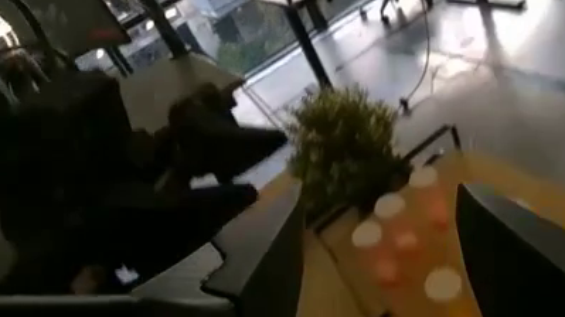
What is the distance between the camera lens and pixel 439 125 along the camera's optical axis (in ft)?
7.346

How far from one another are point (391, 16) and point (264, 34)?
1071 mm

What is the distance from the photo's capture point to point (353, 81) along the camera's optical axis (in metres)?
3.042

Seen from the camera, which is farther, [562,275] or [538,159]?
[538,159]

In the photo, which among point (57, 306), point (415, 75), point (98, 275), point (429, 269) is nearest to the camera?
point (57, 306)

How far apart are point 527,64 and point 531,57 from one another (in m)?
0.084

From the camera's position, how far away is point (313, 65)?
2.826 m

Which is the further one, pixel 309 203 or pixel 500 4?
pixel 500 4

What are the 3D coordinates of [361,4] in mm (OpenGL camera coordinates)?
(715, 1377, -3968)

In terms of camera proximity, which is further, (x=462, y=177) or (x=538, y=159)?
(x=538, y=159)

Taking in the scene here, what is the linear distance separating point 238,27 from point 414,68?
1.580 metres

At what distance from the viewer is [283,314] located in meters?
0.084

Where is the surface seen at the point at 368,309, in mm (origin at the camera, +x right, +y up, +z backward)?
(114, -195, -601)

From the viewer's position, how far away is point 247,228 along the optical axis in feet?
0.272

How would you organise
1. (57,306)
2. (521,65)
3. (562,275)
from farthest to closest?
1. (521,65)
2. (562,275)
3. (57,306)

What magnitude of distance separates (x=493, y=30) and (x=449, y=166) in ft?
8.587

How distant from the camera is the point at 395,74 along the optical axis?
284.5 cm

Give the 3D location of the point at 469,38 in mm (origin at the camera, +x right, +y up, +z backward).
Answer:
(1204, 768, -2776)

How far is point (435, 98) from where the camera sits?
243.7cm

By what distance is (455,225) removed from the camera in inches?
17.81

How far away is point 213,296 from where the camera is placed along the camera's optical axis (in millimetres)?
61

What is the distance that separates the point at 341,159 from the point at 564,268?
55.1cm

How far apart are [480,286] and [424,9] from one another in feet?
12.228
